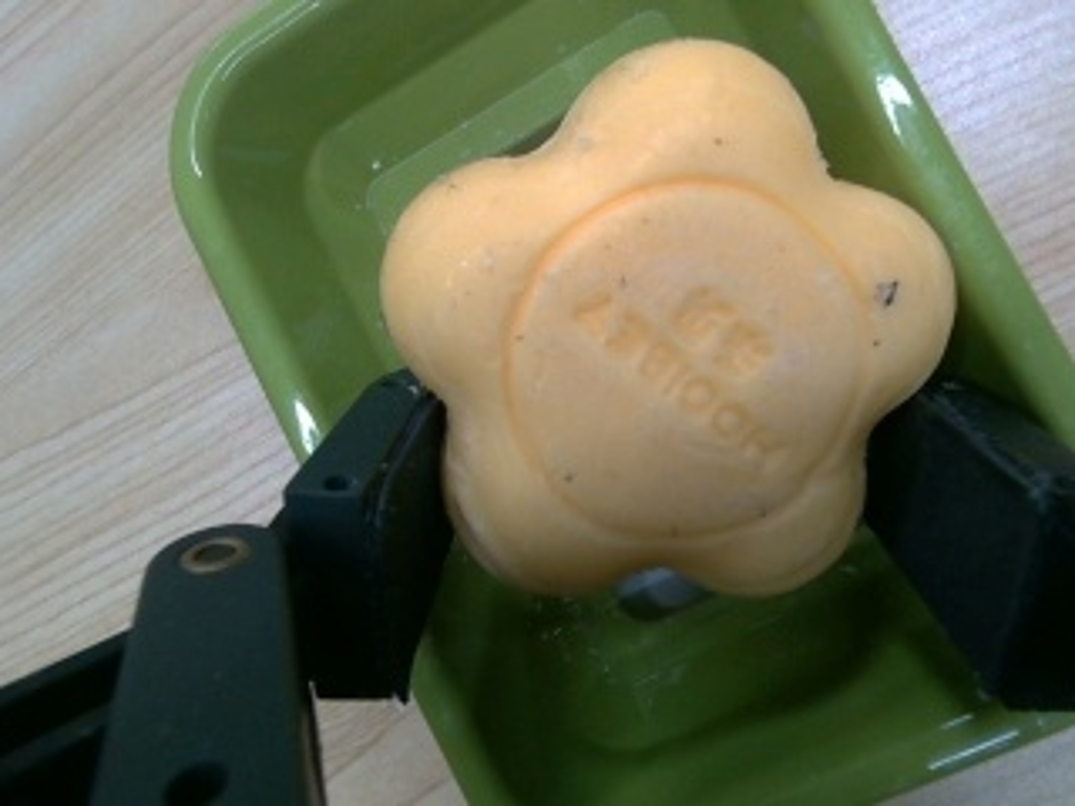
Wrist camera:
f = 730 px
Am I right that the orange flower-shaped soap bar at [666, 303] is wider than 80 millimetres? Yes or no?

No

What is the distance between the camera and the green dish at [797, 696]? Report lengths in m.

0.104

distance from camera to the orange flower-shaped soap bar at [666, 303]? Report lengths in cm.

6.4

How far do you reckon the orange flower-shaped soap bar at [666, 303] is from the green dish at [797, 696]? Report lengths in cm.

6.8

